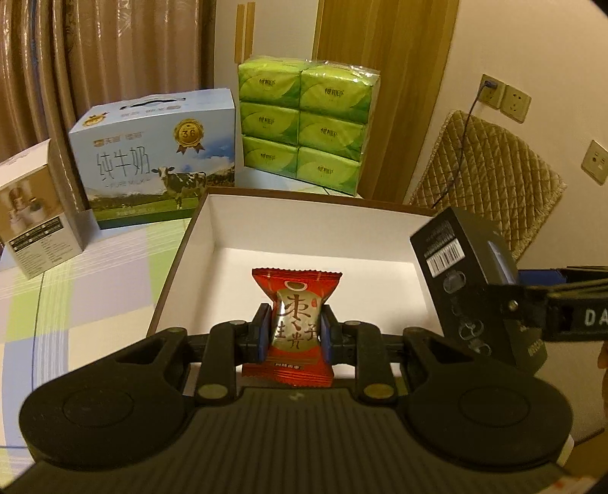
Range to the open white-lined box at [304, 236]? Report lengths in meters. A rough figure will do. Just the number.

0.42

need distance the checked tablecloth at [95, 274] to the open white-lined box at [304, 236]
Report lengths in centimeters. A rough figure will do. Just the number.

34

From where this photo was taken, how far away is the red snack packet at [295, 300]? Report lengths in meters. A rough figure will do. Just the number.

0.14

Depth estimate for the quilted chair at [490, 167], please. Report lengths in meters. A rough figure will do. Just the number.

0.64

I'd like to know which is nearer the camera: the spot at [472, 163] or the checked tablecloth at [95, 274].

checked tablecloth at [95, 274]

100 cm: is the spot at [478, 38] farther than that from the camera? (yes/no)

no

